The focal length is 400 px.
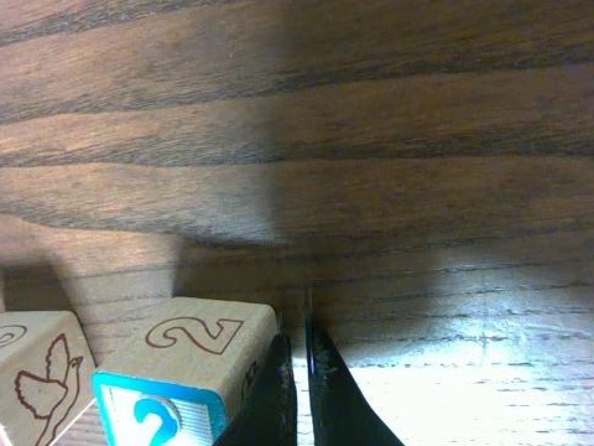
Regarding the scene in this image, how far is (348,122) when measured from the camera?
7.9cm

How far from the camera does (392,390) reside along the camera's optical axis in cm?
9.6

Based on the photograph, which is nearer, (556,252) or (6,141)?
(556,252)

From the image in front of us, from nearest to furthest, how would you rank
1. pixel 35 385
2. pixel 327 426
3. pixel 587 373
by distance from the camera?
1. pixel 327 426
2. pixel 587 373
3. pixel 35 385

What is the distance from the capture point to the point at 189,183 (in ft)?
0.304

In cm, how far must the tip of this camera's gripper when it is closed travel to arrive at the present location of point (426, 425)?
3.6

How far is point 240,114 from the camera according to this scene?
0.276ft

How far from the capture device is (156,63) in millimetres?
85

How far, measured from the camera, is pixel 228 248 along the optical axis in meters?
0.096

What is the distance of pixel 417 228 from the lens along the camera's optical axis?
0.082 metres

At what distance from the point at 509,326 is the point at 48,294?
0.402ft

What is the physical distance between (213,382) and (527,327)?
0.210ft

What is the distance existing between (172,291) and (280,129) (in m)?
0.052

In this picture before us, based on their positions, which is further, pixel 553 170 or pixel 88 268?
pixel 88 268

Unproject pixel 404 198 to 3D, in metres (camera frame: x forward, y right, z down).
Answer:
(0.081, 0.021, -0.005)

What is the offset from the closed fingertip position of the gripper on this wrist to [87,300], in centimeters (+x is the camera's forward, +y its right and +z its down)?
(1.9, -5.9, -1.2)

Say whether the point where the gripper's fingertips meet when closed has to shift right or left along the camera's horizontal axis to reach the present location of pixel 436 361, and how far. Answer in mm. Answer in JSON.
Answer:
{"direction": "right", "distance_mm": 33}

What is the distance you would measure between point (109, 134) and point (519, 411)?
0.371 feet

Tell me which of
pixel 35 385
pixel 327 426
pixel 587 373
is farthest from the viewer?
pixel 35 385

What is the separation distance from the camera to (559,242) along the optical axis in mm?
75

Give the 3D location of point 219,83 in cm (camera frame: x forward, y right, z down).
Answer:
(8.3, -1.6, -2.9)

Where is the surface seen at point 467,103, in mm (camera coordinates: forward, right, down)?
(72, 31, -21)

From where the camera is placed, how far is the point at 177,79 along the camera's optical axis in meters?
0.085

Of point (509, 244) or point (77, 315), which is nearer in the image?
point (509, 244)

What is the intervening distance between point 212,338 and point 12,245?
7.3 cm

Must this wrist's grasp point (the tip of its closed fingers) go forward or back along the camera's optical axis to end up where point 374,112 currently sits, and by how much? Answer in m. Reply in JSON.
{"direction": "back", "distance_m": 0.018}

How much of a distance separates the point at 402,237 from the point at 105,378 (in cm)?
6.7
